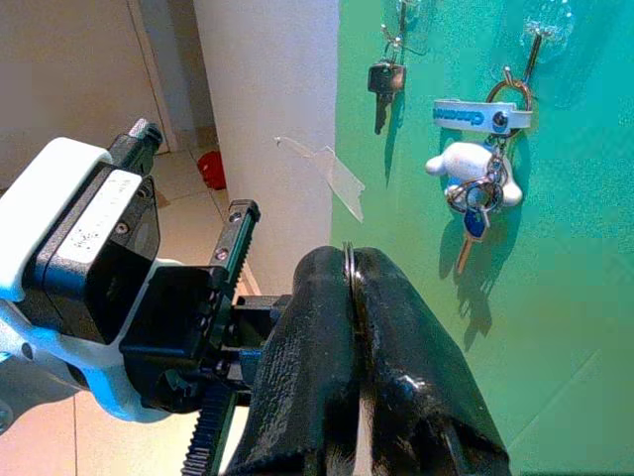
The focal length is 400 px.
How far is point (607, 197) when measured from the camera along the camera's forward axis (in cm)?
17.5

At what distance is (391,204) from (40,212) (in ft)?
0.899

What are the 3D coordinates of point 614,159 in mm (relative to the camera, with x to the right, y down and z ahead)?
(129, -33, 168)

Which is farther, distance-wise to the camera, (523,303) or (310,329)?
(523,303)

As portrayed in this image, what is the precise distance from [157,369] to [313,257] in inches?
3.01

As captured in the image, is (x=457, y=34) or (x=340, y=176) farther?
(x=340, y=176)

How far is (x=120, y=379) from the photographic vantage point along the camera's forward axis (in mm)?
136

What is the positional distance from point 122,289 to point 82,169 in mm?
37

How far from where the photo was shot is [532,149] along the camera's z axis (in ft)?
0.662

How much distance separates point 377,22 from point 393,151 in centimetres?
9.3

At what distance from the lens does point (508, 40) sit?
195mm

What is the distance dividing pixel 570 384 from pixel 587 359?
0.080ft

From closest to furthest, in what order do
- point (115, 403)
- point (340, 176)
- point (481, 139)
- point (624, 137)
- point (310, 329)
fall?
point (310, 329)
point (115, 403)
point (624, 137)
point (481, 139)
point (340, 176)

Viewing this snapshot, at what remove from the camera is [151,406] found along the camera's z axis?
0.146 meters

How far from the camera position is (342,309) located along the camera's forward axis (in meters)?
0.071

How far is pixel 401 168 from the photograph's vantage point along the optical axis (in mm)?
309

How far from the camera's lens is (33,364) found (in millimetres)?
155

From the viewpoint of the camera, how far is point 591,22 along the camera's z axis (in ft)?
0.529

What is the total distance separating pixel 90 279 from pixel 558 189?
20.4 centimetres

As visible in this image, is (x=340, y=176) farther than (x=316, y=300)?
Yes

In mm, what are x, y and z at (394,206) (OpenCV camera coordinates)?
(67, -24, 334)

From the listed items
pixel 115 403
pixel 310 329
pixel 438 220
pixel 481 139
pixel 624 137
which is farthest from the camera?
pixel 438 220

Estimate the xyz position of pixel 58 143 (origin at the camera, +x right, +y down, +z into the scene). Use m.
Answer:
(-0.072, -0.026, 0.111)
